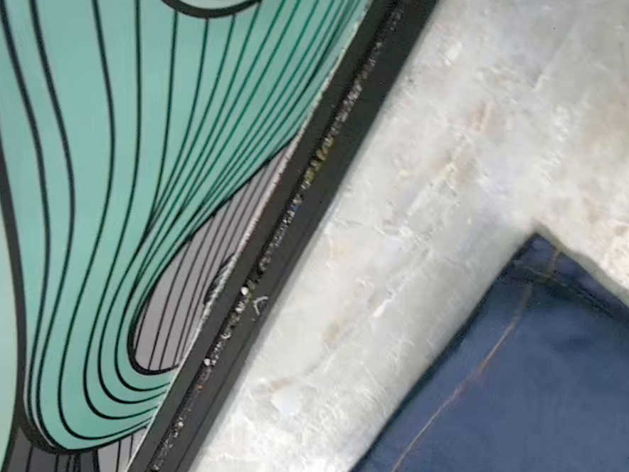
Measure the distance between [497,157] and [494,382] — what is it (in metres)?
0.101

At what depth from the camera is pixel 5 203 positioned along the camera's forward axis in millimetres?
180

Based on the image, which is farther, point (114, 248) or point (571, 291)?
point (114, 248)

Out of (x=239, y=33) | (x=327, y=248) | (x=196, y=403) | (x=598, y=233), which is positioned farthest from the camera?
(x=196, y=403)

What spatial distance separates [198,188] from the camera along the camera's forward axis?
0.256 metres

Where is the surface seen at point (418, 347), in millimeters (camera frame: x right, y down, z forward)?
(52, 52, 229)

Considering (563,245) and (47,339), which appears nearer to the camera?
(563,245)

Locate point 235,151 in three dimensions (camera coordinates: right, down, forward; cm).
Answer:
(-3.6, -3.9, 26.4)

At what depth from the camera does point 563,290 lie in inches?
7.98

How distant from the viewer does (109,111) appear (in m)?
0.192

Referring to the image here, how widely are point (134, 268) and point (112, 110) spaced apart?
80mm

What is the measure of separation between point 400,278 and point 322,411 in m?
0.077

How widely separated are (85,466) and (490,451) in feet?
0.768

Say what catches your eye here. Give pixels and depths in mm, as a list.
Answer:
- hem (437,388): 224 mm

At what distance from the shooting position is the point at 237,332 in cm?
32.0

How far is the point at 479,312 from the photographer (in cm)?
21.8

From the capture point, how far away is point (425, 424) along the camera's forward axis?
226mm

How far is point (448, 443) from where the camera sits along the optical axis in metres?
0.221
